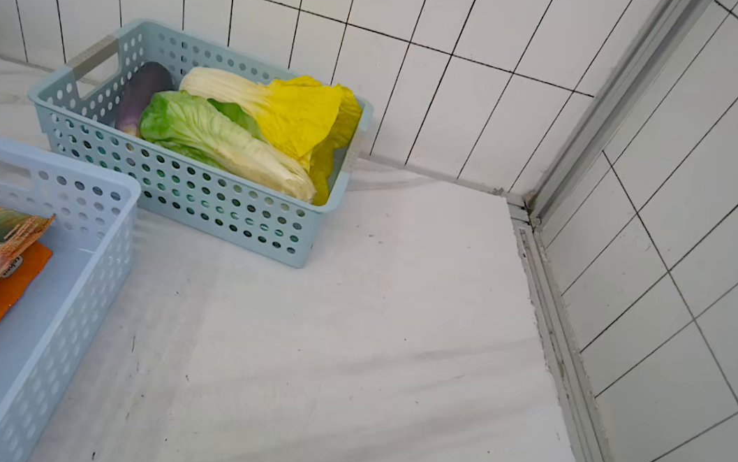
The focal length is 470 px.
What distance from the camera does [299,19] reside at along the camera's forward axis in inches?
22.02

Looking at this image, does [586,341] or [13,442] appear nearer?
[13,442]

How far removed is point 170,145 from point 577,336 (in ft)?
1.626

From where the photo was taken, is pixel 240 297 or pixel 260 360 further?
pixel 240 297

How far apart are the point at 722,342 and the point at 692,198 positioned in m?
0.129

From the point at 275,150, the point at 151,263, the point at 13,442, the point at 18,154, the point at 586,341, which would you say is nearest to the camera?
the point at 13,442

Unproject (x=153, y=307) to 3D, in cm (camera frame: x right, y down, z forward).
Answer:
(-18.6, 6.2, 37.8)

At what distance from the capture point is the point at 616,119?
1.959 feet

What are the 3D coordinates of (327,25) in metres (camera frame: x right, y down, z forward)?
(-0.053, -0.222, 0.562)

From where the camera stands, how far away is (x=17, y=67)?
540 millimetres

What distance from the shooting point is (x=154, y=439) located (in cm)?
30.8

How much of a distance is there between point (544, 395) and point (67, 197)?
1.488 ft

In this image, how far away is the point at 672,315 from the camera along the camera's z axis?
1.528 ft

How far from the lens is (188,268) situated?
0.419m

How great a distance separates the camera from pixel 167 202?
1.423ft

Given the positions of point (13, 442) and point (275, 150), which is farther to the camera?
point (275, 150)

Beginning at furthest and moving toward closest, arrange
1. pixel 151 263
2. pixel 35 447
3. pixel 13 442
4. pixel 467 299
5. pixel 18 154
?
pixel 467 299
pixel 151 263
pixel 18 154
pixel 35 447
pixel 13 442

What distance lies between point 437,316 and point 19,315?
0.370 metres

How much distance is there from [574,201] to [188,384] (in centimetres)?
52.5

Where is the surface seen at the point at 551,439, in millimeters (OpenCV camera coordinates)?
(155, 170, 422)

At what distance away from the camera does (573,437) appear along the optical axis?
1.479 feet

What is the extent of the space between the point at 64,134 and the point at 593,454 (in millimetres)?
561

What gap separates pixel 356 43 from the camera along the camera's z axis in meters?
0.575
